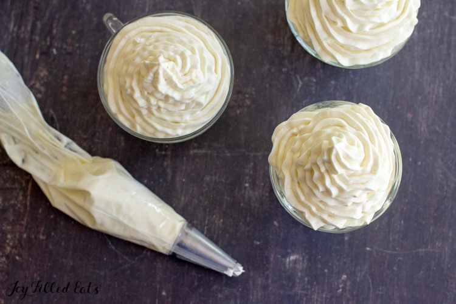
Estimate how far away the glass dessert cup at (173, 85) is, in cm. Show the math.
Opposite edges: (97, 77), (233, 77)
Actual span ≈ 9.1 cm
Span in the image = 233 - 97 = 136 px
Focal length ≈ 930 px
Distance = focal length * actual span / span in the image = 930 * 9.1 / 136 = 62.2 cm
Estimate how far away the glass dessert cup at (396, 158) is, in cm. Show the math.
Opposite edges: (268, 167), (403, 166)
Actual span ≈ 8.9 cm
Span in the image = sqrt((403 - 268)^2 + (167 - 166)^2) = 135 px
Distance = focal length * actual span / span in the image = 930 * 8.9 / 135 = 61.3 cm
